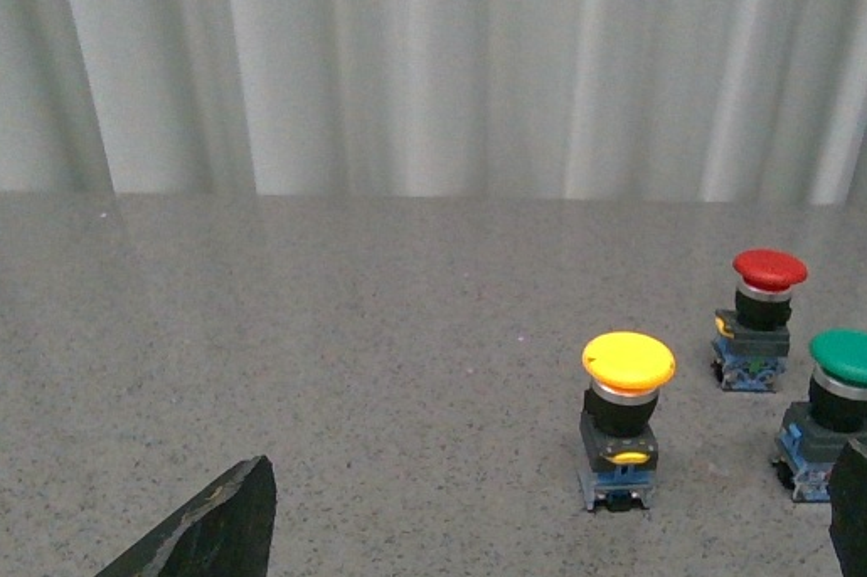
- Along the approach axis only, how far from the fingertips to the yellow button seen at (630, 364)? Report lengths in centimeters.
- 15.8 cm from the fingertips.
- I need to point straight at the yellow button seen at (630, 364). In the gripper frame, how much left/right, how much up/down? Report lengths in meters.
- The sideways and vertical offset from the gripper's axis to the yellow button seen at (630, 364) is 0.054 m right and 0.082 m down.
